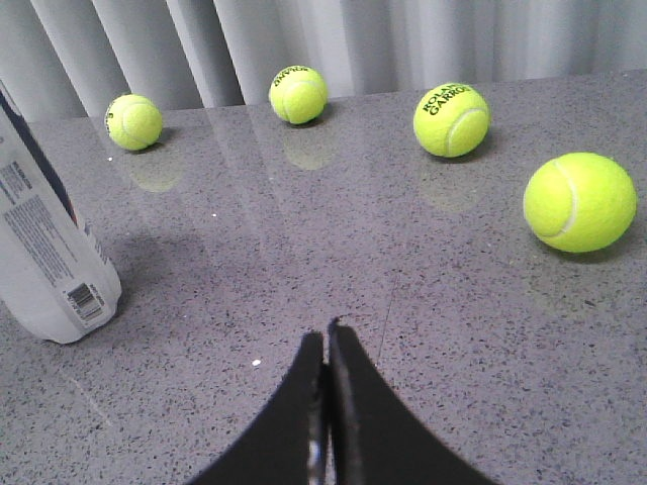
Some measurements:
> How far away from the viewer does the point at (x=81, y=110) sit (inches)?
32.2 inches
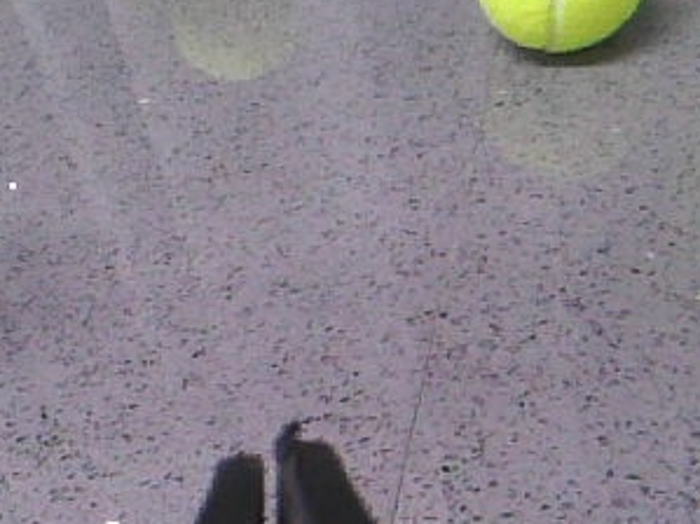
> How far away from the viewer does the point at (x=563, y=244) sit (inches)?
15.3 inches
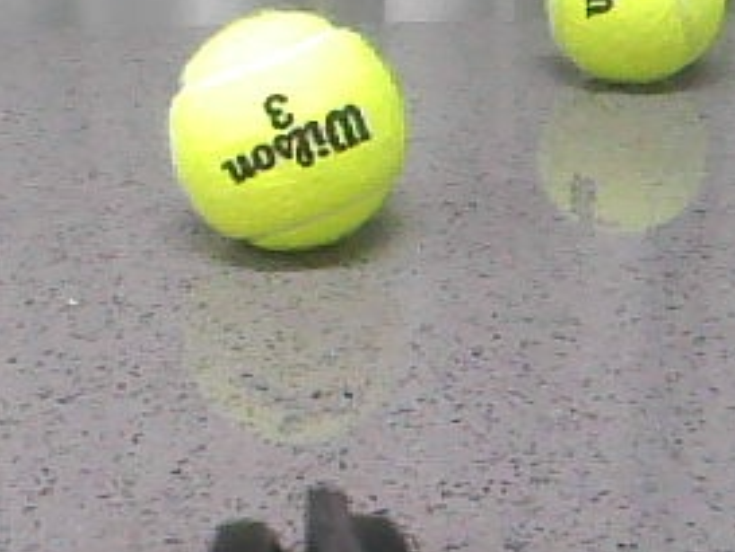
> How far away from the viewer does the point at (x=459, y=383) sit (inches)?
12.4 inches
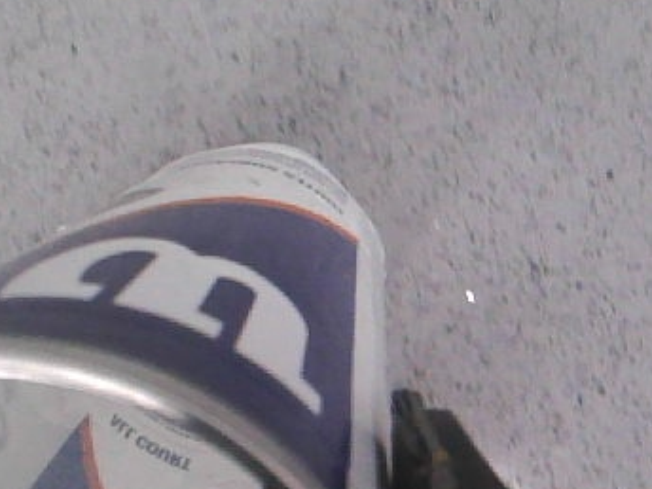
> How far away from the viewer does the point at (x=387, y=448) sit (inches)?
4.8 inches
